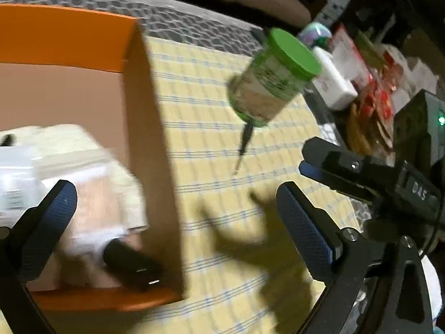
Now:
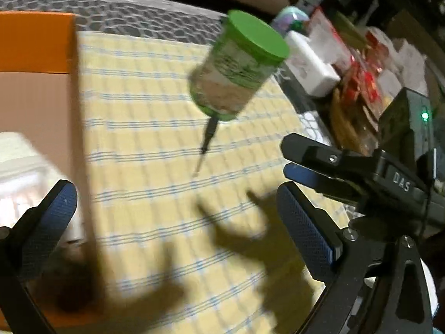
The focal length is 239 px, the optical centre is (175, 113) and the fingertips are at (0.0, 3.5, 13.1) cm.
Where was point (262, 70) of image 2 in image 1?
[297, 84]
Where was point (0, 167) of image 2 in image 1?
[64, 159]
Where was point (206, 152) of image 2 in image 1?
[243, 154]
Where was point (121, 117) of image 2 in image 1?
[171, 117]
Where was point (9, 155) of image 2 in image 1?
[71, 147]
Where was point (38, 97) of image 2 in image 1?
[92, 92]
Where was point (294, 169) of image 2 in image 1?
[314, 172]
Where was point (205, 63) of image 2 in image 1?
[244, 73]
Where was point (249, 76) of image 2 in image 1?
[286, 88]
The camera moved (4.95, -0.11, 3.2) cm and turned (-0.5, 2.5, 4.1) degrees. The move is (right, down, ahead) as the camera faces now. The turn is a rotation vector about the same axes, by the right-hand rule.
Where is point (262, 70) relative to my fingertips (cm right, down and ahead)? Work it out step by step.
Same point in image 1: (297, 84)
Lens distortion: too large to triangulate
Estimated depth ~ 29.5 cm
Right of the camera ~ 11.4 cm
Down from the camera ~ -5.6 cm
Offset = (right, down, depth) - fingertips = (11.4, -5.6, 29.5) - (0.0, 3.5, 13.1) = (11.4, -9.1, 16.4) cm
If I closed now, would that point be between the fingertips? no
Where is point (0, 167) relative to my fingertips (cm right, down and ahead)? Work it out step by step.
Same point in image 1: (64, 159)
Lens distortion: too large to triangulate
Estimated depth ~ 16.5 cm
Right of the camera ~ -15.4 cm
Down from the camera ~ 4.8 cm
Offset = (right, down, depth) - fingertips = (-15.4, 4.8, 16.5) - (0.0, 3.5, 13.1) = (-15.4, 1.3, 3.4) cm
If I closed now, would that point be between the fingertips? no
